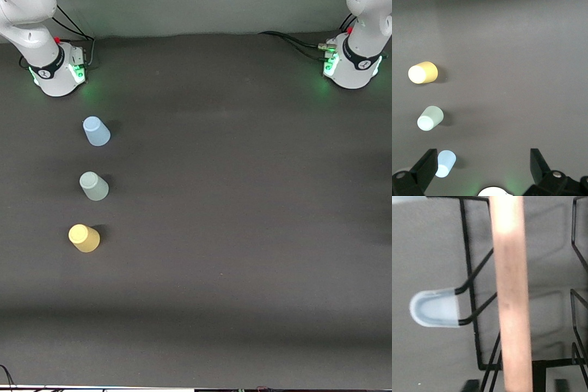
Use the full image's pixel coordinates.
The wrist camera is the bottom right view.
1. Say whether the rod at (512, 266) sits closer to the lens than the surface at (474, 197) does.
yes
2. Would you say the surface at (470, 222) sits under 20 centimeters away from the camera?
no
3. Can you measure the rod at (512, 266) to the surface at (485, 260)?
~18.5 centimeters
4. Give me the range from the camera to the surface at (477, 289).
~31.1 centimeters
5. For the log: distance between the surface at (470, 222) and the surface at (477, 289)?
~6.9 centimeters
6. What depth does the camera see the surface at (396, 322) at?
~33.7 centimeters
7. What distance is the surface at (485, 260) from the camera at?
~30.2 centimeters
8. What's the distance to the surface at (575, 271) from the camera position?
~28.7 centimeters
